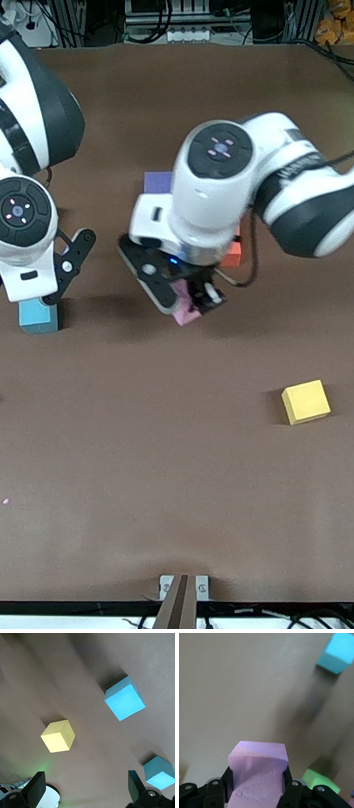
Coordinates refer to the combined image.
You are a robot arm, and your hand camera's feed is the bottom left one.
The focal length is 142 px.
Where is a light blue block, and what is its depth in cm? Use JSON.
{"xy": [159, 772], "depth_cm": 37.1}
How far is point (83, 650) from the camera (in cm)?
29.5
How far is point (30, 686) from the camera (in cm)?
35.7
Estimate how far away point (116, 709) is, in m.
0.292
